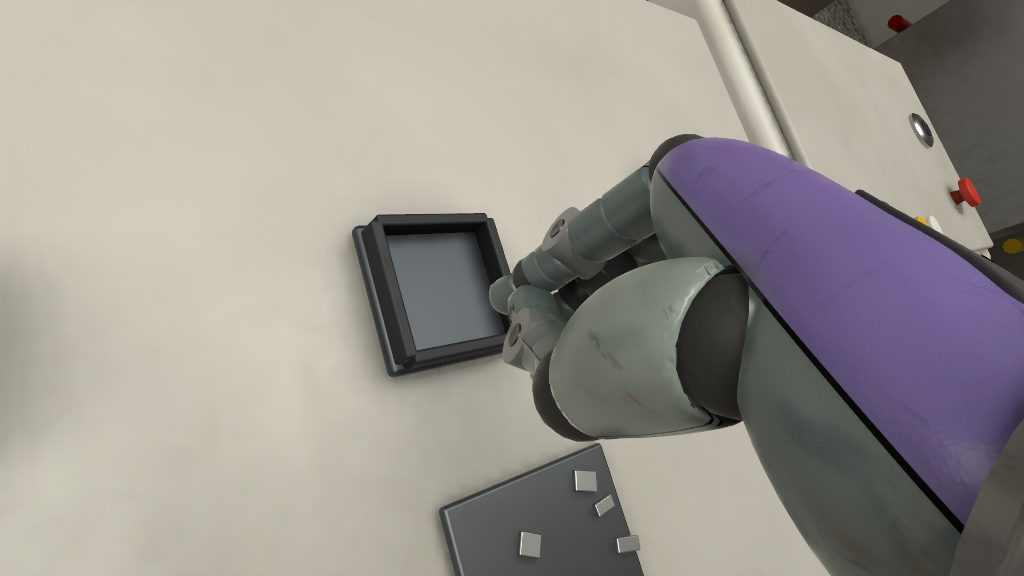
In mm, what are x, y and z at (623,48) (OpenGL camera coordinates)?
(132, 283, -659)

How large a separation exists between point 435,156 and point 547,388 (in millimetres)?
337

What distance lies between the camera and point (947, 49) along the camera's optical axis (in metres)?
3.174

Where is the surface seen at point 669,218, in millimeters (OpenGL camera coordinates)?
(30, 13, -105)

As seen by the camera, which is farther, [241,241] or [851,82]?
[851,82]

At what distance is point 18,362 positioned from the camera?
9.52 inches

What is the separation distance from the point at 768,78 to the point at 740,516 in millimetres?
947

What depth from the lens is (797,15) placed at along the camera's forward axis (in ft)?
4.576

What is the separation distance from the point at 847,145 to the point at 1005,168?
2.638 m

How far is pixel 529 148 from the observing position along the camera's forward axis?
494 millimetres

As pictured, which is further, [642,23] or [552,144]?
[642,23]

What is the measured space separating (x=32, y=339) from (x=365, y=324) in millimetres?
156

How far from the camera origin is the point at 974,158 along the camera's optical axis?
3.130m

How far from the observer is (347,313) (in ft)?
1.111

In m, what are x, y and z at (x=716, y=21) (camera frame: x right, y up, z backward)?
(0.422, 0.550, -1.152)

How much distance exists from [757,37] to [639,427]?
1.294m

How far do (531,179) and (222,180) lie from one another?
24.5cm

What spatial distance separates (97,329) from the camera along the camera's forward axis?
0.861ft

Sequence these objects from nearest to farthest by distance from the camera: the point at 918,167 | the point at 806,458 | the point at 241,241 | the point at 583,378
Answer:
1. the point at 806,458
2. the point at 583,378
3. the point at 241,241
4. the point at 918,167

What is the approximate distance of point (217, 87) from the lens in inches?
13.42

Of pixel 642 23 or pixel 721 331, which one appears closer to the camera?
pixel 721 331

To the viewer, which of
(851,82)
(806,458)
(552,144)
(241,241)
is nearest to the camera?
(806,458)

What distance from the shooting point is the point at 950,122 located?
10.485ft
